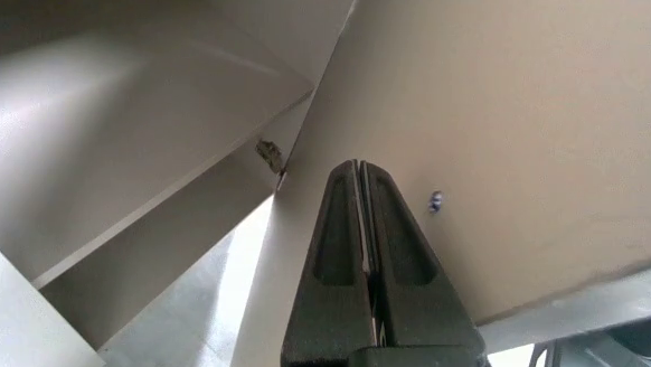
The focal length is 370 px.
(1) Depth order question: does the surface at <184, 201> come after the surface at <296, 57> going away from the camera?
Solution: yes
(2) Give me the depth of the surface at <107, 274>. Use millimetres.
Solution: 511
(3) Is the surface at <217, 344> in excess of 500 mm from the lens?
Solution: yes
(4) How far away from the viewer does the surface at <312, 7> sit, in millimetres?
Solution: 454
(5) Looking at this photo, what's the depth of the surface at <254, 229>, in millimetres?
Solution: 712
